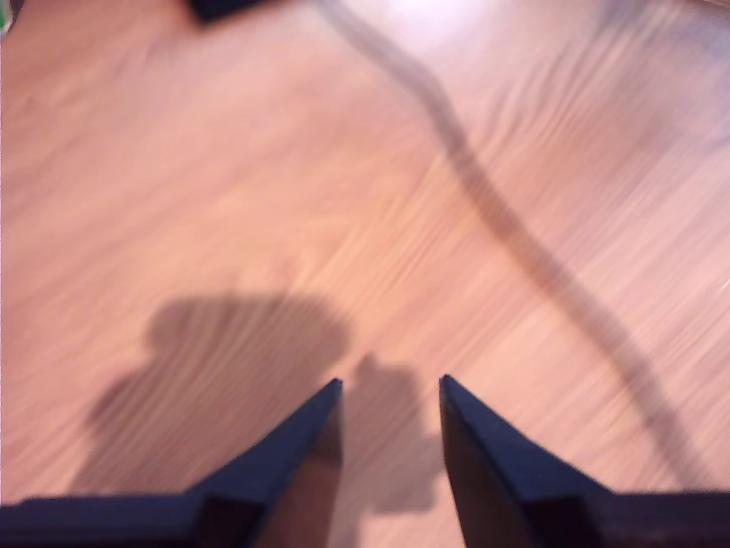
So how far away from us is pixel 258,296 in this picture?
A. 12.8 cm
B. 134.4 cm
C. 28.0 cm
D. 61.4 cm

C

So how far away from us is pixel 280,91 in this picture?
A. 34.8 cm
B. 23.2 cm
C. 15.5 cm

A

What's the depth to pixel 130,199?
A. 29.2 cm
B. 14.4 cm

A

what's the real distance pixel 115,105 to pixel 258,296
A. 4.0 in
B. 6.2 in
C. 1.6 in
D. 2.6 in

B

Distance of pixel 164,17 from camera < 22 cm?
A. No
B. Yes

A

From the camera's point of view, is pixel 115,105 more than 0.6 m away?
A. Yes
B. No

B

